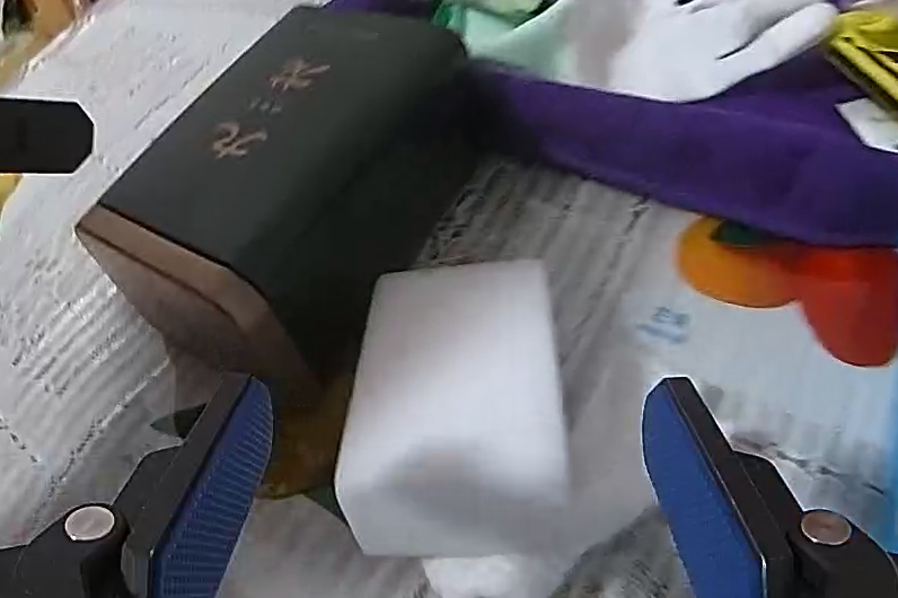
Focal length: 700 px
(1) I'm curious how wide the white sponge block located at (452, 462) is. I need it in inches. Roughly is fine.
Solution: 2
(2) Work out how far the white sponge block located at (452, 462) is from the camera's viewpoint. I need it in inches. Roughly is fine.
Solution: 6
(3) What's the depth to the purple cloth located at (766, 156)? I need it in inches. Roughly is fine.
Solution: 8
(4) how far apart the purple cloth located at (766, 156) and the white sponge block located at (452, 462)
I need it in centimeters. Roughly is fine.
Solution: 13
